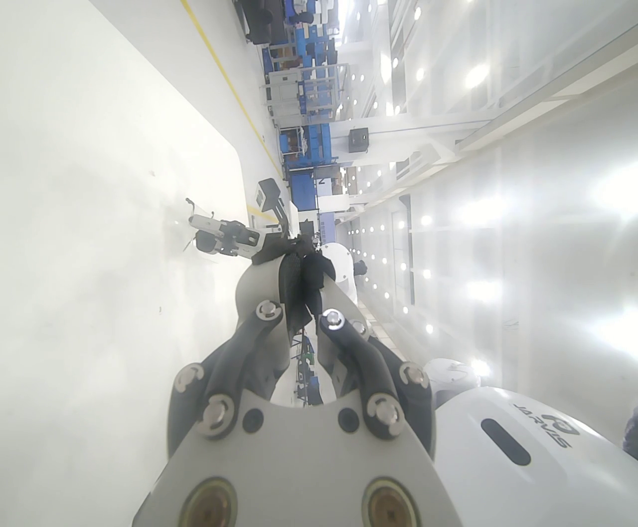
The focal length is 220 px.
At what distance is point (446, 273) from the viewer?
6.804 metres

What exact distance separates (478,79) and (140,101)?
7.934 meters

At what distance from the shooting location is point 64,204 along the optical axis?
0.217m

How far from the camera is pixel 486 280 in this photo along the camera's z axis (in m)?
5.866

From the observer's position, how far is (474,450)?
0.325 metres

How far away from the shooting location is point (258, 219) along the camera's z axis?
349.2 cm

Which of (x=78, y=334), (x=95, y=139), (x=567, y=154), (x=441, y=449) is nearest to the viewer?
(x=78, y=334)

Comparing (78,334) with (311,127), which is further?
(311,127)

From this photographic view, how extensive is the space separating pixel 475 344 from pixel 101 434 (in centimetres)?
806.3

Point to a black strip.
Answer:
(300, 294)

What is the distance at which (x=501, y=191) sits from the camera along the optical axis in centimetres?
545.2

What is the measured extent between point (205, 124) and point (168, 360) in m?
0.527

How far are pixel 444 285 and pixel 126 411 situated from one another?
26.306 feet

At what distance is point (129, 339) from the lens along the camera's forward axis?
272 mm

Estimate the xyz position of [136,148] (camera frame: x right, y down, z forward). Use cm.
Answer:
(-24.4, -16.1, 31.7)

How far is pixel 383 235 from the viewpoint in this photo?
27.179ft

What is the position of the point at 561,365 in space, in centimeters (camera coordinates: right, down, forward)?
(535.8, 217.9, 467.0)

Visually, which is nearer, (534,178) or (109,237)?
(109,237)
